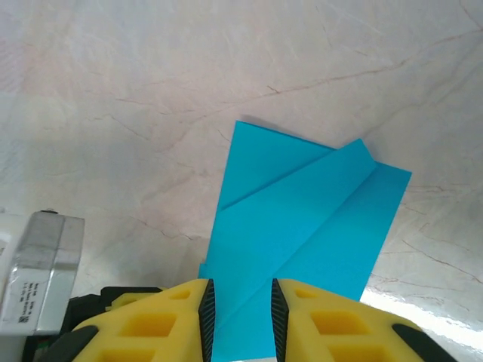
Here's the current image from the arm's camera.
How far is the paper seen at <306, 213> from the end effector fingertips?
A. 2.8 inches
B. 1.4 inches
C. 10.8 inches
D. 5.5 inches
A
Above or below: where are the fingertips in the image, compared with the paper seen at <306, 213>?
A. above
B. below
B
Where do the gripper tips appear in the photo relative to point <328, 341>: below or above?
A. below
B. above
B
